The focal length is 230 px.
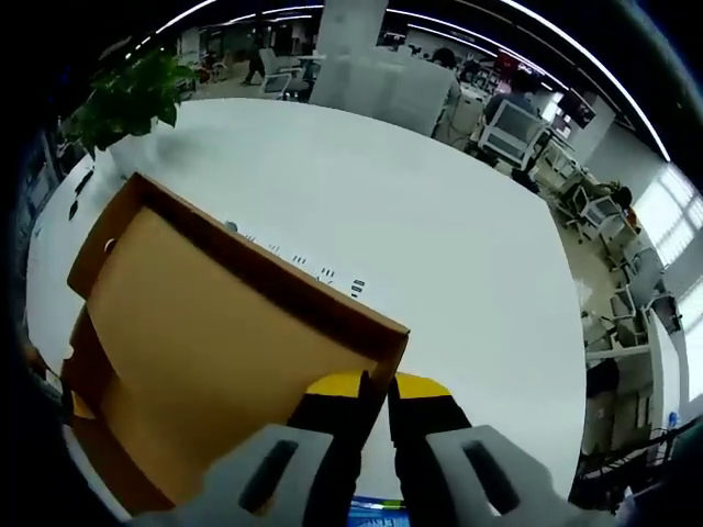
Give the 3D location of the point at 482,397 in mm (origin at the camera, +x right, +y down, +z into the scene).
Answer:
(147, 165, 235)

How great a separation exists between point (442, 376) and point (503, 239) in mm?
316

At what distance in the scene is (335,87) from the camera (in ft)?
2.10

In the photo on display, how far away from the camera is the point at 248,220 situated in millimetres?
317

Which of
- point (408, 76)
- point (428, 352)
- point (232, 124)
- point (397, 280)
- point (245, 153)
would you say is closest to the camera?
point (428, 352)

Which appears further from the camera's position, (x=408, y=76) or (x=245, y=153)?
(x=408, y=76)

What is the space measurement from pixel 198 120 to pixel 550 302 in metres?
1.14

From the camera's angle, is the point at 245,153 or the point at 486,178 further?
the point at 486,178

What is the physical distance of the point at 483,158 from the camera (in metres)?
2.18

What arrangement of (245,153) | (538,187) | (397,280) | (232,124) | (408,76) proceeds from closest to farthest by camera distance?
(397,280) < (245,153) < (232,124) < (408,76) < (538,187)

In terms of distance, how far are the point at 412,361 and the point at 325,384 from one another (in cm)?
18.6

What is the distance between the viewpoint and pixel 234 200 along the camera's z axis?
0.34 metres

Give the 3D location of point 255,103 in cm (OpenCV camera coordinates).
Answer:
(-41.3, -60.8, 61.6)

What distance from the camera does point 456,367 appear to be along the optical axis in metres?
0.26

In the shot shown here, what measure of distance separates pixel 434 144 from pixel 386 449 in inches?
28.55

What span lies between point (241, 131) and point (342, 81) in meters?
0.42

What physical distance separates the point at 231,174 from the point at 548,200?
12.650 feet

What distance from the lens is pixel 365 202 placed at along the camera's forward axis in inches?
15.09

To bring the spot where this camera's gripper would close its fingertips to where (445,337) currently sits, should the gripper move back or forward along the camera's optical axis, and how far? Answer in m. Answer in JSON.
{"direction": "forward", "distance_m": 0.147}

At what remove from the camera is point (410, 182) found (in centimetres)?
44.7

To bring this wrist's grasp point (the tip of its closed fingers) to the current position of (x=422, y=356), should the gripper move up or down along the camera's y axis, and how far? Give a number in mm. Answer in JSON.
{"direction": "down", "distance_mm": 49}

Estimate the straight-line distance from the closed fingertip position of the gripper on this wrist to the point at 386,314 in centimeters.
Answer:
15.1

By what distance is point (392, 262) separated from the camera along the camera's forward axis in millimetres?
324

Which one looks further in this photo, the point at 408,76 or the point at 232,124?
the point at 408,76

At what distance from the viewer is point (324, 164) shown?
430 millimetres

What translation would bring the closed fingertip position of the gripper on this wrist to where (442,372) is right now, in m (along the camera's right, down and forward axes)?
(0.078, 0.070, 0.121)

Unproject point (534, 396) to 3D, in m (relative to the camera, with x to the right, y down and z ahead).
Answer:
(0.252, 0.194, 0.241)
